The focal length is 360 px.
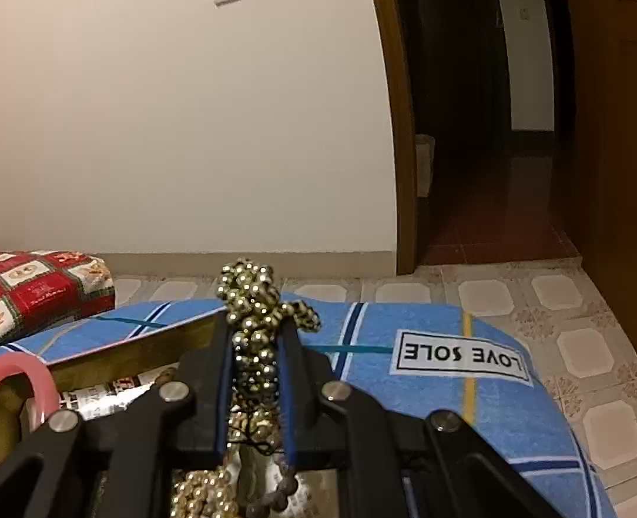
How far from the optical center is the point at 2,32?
2.902ft

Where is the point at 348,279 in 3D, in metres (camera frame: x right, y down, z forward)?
(0.113, 0.078, 1.366)

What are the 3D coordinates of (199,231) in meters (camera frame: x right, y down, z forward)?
(-0.463, -0.106, 1.351)

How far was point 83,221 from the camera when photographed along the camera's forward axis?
139.8cm

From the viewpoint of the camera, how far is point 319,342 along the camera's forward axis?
0.232 metres

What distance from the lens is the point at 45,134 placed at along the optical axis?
1.168m

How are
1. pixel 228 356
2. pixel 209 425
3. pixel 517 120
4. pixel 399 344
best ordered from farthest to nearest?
pixel 517 120, pixel 399 344, pixel 228 356, pixel 209 425

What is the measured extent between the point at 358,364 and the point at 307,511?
9.5 centimetres

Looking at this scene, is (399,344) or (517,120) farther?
(517,120)

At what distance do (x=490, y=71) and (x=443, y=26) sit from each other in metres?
0.475

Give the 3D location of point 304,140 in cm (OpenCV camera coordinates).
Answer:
(-3.9, -37.8, 111.7)

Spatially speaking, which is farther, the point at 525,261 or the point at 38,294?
the point at 525,261

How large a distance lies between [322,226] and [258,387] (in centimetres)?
118.6

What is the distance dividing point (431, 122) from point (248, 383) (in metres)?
2.728

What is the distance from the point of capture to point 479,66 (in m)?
2.188

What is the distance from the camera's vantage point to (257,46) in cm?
96.1

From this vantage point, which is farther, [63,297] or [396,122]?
[396,122]

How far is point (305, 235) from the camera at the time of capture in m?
1.310

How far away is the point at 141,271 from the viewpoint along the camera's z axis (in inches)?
58.97

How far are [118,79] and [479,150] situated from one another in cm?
247.5

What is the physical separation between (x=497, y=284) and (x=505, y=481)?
1304 millimetres

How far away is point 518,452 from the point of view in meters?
0.143

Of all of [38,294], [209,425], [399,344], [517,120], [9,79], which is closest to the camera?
[209,425]
